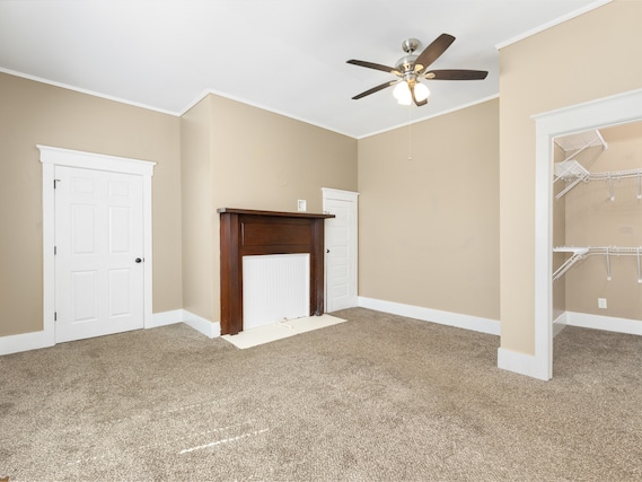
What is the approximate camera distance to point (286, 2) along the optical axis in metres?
2.45

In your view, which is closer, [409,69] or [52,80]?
[409,69]

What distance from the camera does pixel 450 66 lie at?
3.27m

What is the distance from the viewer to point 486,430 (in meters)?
1.96

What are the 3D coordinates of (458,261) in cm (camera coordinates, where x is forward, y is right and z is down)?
(431, 183, 27)

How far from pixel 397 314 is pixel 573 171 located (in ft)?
9.52

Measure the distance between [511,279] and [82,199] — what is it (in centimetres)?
465

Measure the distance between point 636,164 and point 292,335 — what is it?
14.9 feet

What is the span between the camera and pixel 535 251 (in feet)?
8.72

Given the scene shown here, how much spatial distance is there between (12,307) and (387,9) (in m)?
4.55

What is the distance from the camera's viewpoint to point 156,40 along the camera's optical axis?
2.97 metres

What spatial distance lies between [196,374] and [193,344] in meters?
0.86

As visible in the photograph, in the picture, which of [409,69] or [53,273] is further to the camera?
[53,273]

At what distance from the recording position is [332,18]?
2604 millimetres

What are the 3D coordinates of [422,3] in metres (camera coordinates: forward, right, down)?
(2.42, 0.76, -1.75)

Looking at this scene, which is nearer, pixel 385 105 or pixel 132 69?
pixel 132 69

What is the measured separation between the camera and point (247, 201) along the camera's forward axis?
14.1 feet

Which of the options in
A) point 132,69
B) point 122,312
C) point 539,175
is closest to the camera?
point 539,175

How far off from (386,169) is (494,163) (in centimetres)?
167

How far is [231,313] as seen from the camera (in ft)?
13.3

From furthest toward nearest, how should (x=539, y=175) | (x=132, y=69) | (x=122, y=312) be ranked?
(x=122, y=312)
(x=132, y=69)
(x=539, y=175)

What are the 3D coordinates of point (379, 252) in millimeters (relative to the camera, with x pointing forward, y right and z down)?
(5322, 959, 182)

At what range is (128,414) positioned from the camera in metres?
2.27
